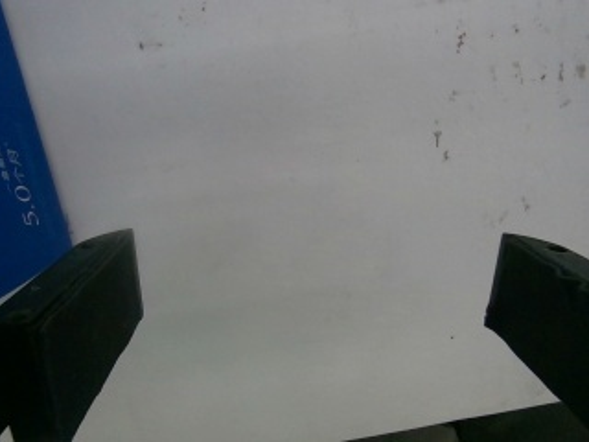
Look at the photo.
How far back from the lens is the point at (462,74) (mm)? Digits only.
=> 195
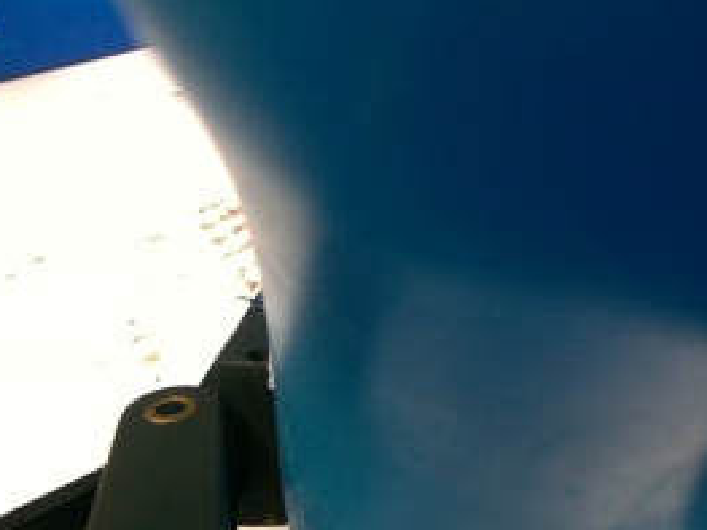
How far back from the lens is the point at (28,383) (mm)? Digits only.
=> 191
